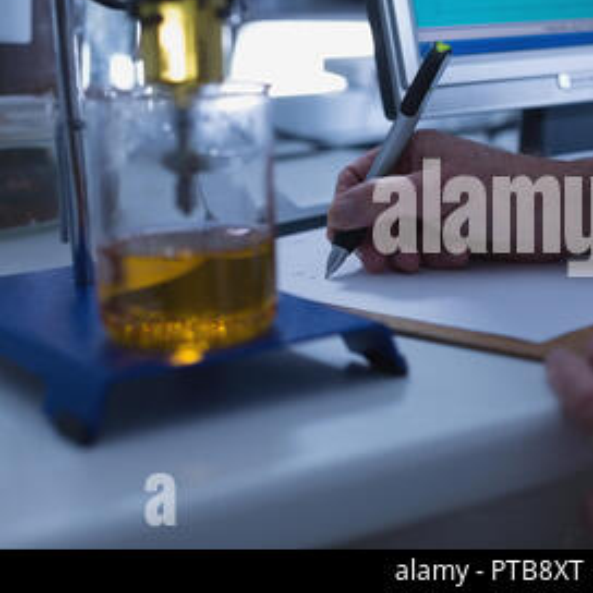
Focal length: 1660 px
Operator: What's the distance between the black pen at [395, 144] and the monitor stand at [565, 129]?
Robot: About 30.9 centimetres, straight-line.
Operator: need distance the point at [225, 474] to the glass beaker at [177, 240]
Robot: Around 12.2 centimetres, point to point.
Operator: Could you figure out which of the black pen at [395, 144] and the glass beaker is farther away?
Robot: The black pen sits farther back.
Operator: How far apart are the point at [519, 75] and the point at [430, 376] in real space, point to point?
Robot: Straight line: 40.9 centimetres.
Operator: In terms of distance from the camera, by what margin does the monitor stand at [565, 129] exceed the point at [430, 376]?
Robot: The gap is 47.7 centimetres.
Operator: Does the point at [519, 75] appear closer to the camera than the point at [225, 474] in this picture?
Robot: No
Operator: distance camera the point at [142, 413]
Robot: It's about 72.0 centimetres away.
